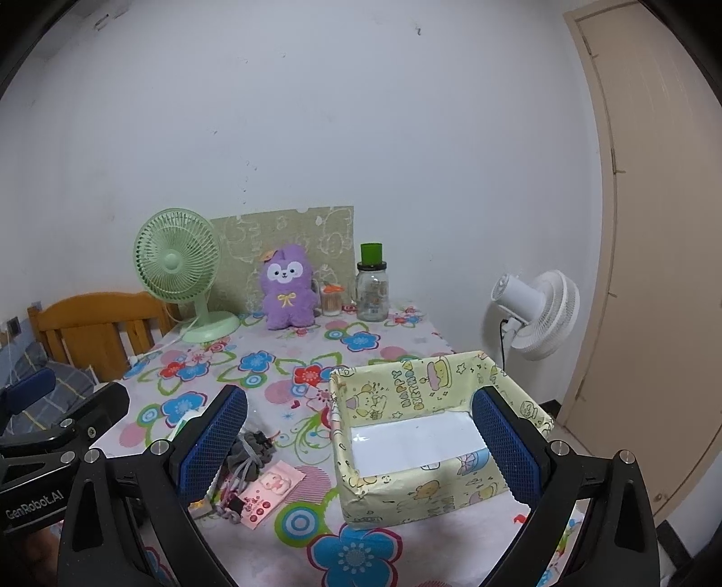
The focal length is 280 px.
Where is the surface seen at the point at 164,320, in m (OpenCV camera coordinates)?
(-0.596, 0.035, 0.703)

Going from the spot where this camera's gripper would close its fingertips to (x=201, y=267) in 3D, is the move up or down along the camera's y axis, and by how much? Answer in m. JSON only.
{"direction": "up", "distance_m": 0.127}

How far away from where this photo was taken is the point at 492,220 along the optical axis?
78.6cm

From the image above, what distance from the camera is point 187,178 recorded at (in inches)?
24.59

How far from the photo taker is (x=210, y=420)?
0.080 meters

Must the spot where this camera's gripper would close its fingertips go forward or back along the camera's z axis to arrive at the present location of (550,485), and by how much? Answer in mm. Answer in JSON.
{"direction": "back", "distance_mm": 81}

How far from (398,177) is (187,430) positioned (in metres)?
0.779

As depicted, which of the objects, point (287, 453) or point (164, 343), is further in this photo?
point (164, 343)

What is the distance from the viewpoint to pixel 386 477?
0.169 metres

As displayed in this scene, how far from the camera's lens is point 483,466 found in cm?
18.1

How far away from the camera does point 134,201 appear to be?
606 millimetres

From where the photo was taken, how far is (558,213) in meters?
0.799

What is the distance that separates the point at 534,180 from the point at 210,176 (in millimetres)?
1036

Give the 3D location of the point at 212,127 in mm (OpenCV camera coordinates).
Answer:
(-416, -517, 585)

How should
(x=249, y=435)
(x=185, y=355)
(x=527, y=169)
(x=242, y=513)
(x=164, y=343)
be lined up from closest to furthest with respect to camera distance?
(x=242, y=513) → (x=249, y=435) → (x=185, y=355) → (x=164, y=343) → (x=527, y=169)

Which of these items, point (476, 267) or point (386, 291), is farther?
point (476, 267)

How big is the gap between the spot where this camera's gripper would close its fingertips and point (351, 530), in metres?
0.190

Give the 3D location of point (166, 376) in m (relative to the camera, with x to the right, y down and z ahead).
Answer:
(-0.384, 0.134, 0.447)

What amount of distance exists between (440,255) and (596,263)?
0.815m

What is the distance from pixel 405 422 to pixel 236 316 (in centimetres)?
55.2

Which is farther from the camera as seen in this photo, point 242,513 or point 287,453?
point 287,453

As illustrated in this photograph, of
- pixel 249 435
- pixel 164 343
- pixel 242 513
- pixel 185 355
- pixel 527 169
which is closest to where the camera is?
pixel 242 513

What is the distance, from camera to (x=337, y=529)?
20.7 centimetres

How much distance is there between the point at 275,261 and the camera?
0.692 meters

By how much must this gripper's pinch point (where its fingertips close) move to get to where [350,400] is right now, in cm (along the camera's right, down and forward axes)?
(-1.1, 7.1, 18.6)

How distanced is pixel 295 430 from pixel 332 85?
831mm

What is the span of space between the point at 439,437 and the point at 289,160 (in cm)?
72.2
